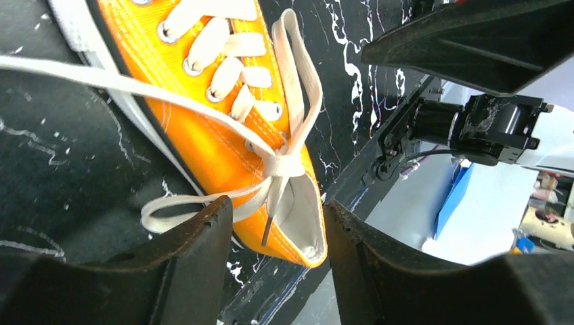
**Question:** Given the gripper's current pointing direction, how far ahead of the fingertips is the shoe in mm? Leave out the unit.
**Answer:** 38

**Question:** sideways offset the shoe vs gripper
Answer in mm.
**Answer:** 39 left

